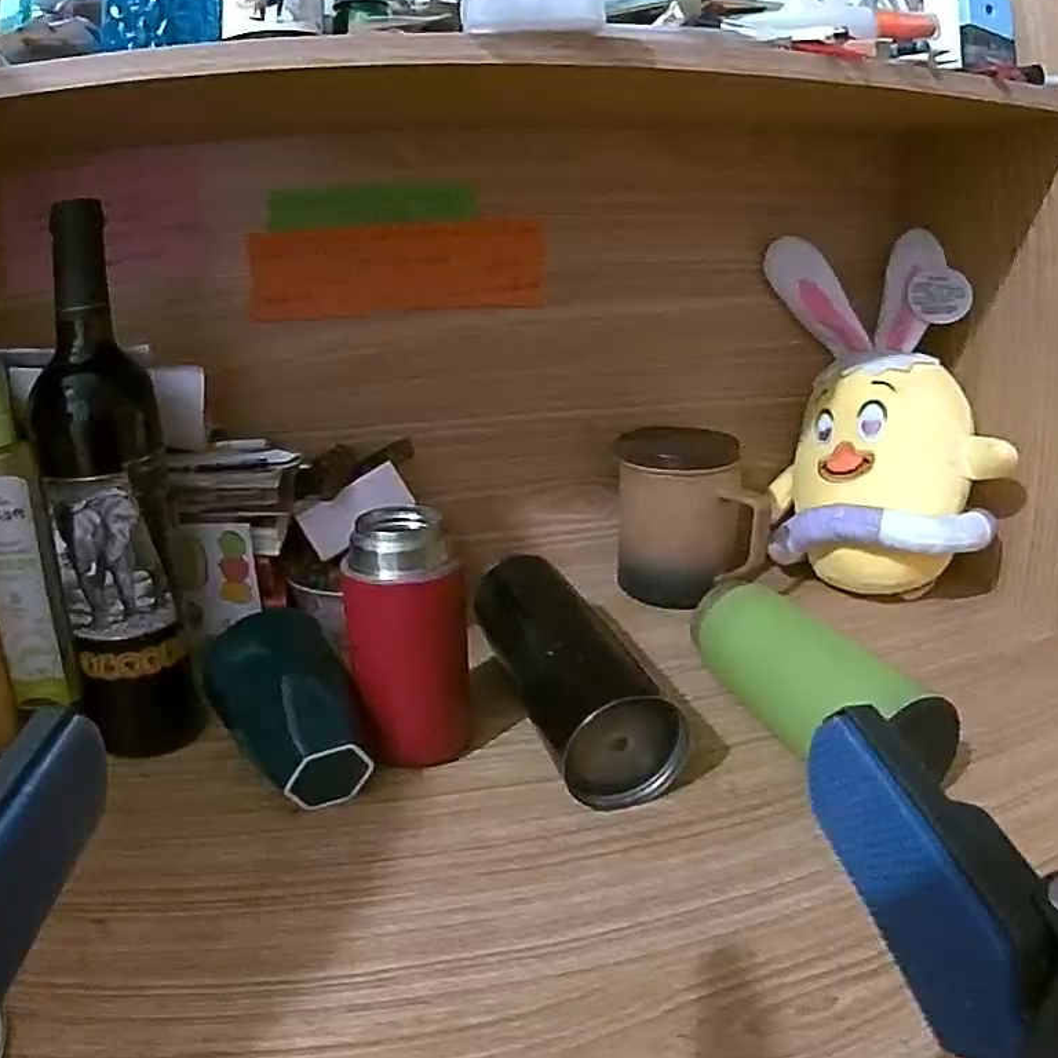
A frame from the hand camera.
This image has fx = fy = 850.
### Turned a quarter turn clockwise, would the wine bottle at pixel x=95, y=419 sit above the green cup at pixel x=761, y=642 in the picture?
yes

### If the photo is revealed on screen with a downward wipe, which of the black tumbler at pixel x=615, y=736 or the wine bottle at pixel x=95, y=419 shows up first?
the wine bottle

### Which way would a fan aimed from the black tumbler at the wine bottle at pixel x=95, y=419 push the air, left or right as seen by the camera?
left

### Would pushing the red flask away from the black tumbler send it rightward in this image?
no

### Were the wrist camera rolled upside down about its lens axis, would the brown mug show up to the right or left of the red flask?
left

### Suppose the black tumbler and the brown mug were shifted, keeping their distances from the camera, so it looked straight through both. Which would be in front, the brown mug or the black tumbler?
the black tumbler

